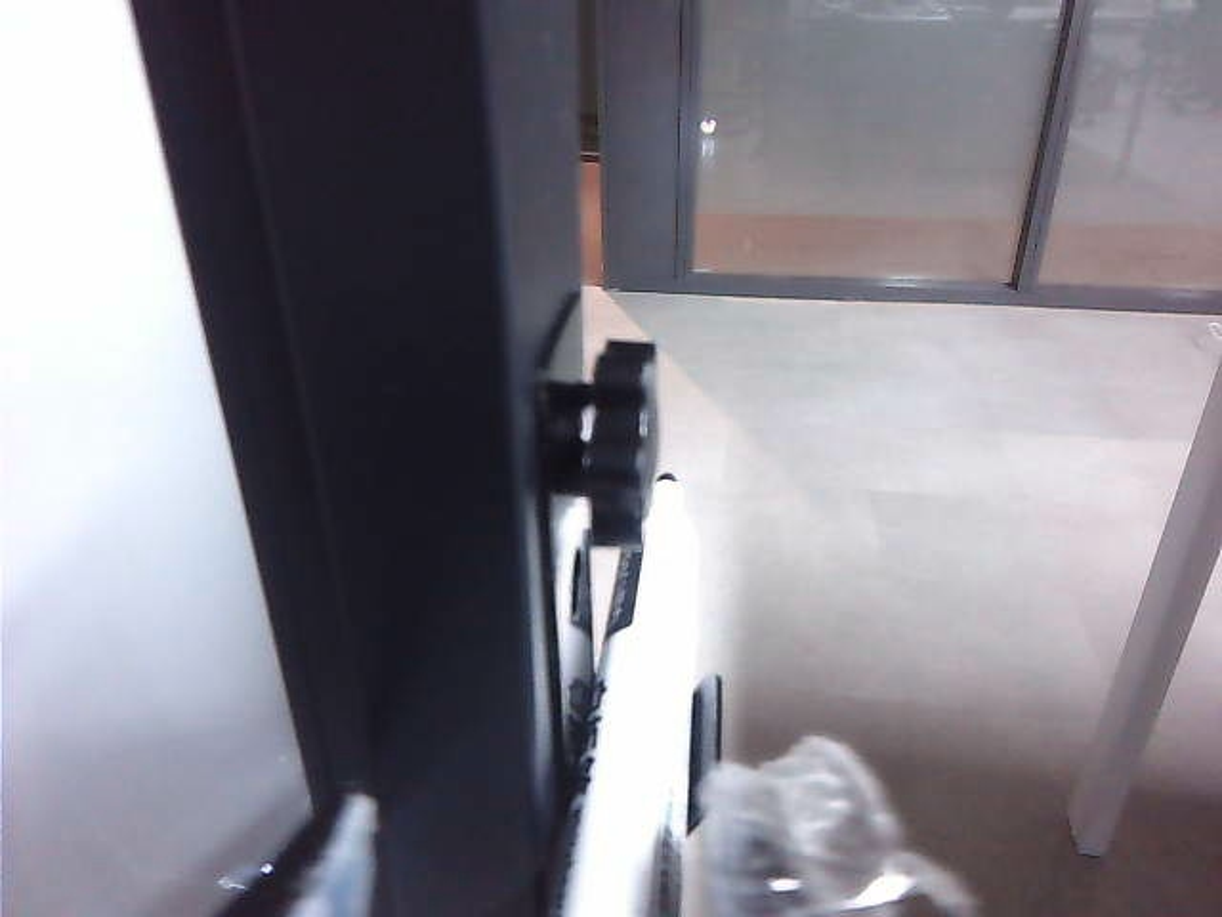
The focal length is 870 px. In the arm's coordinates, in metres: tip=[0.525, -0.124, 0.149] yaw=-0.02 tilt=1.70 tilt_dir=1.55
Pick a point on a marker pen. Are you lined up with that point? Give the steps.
Marker pen: at (640, 671)
Where the gripper would land if lowered straight down: (540, 793)
Error right in the image ≈ 0.010 m
Error up in the image ≈ 0.030 m
Image right, in the arm's axes = (cos(yaw), sin(yaw)) = (cos(-0.02), sin(-0.02)) = (1.000, -0.020)
Image up, in the arm's axes = (-sin(yaw), cos(yaw)) = (0.020, 1.000)
Move = error right × image right + error up × image up = 0.010 × (1.000, -0.020) + 0.030 × (0.020, 1.000) = (0.011, 0.030) m
Goal = tip + move = (0.525, -0.124) + (0.011, 0.030) = (0.536, -0.094) m
Length of the move = √(0.011² + 0.030²) = 0.032 m
Lined up (within 0.02 m)? 0.032 ≥ 0.02, so no
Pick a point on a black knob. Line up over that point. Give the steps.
Black knob: at (615, 434)
Where the gripper would land if lowered straight down: (540, 793)
Error right in the image ≈ 0.008 m
Error up in the image ≈ 0.010 m
Image right, in the arm's axes = (cos(yaw), sin(yaw)) = (cos(-0.02), sin(-0.02)) = (1.000, -0.020)
Image up, in the arm's axes = (-sin(yaw), cos(yaw)) = (0.020, 1.000)
Move = error right × image right + error up × image up = 0.008 × (1.000, -0.020) + 0.010 × (0.020, 1.000) = (0.008, 0.010) m
Goal = tip + move = (0.525, -0.124) + (0.008, 0.010) = (0.533, -0.114) m
Length of the move = √(0.008² + 0.010²) = 0.013 m
Lined up to begin with (within 0.02 m)? 0.013 < 0.02, so yes
